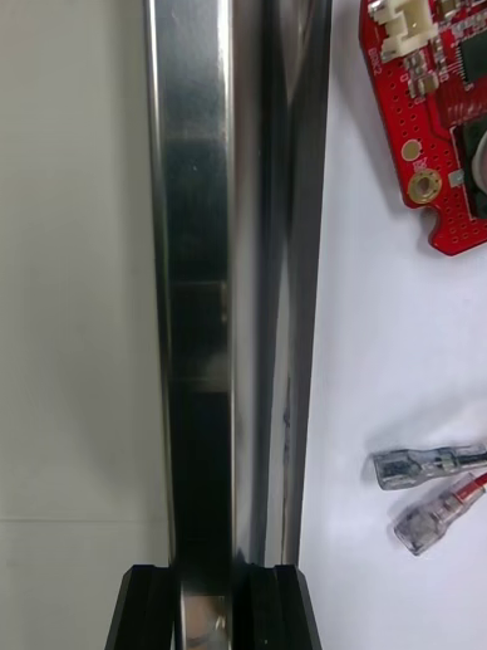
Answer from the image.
Prompt: The spot at <111, 43>: less than 4 cm from camera? Reply YES or NO.
Response: NO.

Prompt: how far is it the spot at <444, 413> to the spot at <357, 73>
Roughly is fine.
Response: 7 cm.

Prompt: Find the distance between the spot at <444, 413> and the camera. Roughly is fine.
Response: 11 cm.

